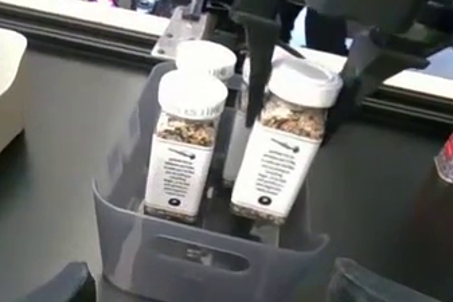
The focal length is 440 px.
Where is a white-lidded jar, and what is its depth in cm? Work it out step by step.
Position in the image: (191, 91)
Endpoints: (153, 139), (212, 150)
Apparent size = sqrt((212 - 153)^2 + (150 - 139)^2) = 60 px
True size ≈ 4.0 cm
Distance from the camera = focal length * true size / apparent size = 440 * 4.0 / 60 = 29.3 cm
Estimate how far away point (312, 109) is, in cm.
26.1
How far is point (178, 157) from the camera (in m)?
0.295
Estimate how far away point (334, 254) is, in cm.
35.4
